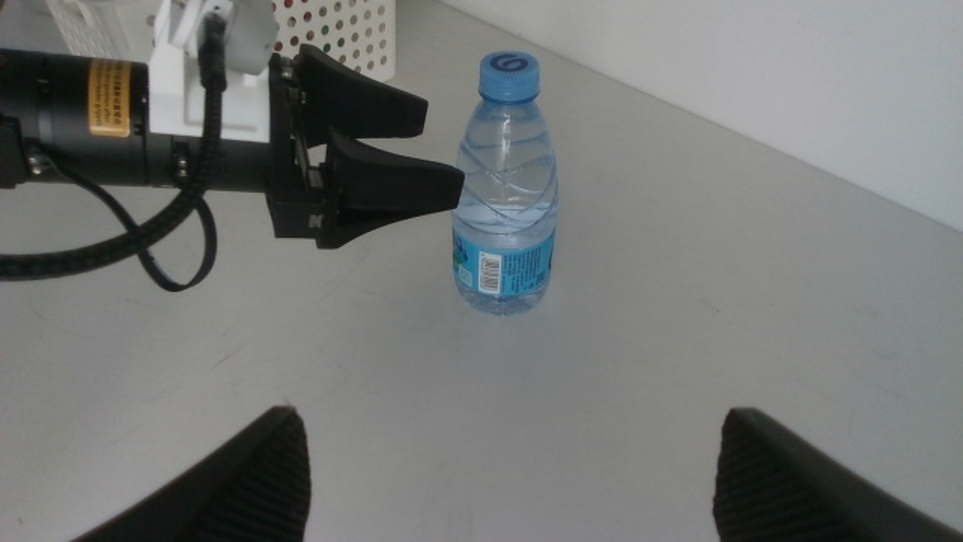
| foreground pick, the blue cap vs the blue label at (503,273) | The blue cap. |
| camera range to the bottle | 396 mm. |
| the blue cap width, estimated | 31 mm. |
